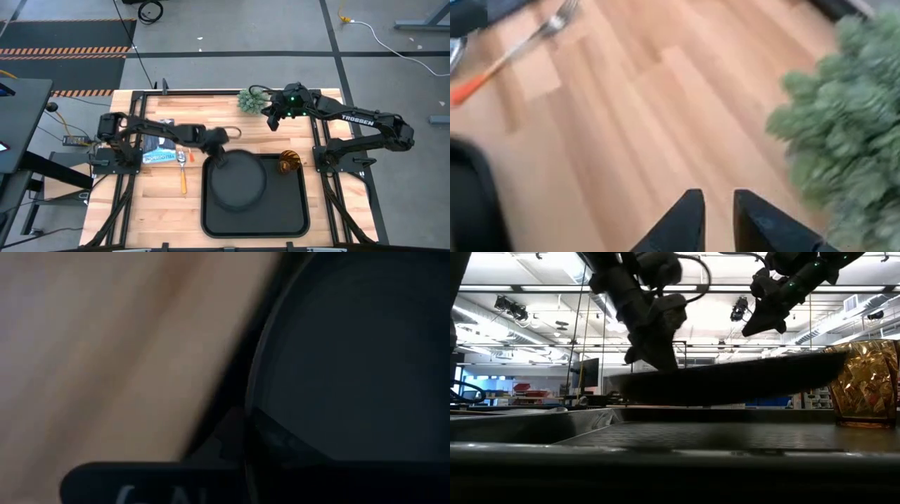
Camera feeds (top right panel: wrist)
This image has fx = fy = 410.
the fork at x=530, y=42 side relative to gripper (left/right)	Left.
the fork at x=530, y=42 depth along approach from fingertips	35 centimetres.
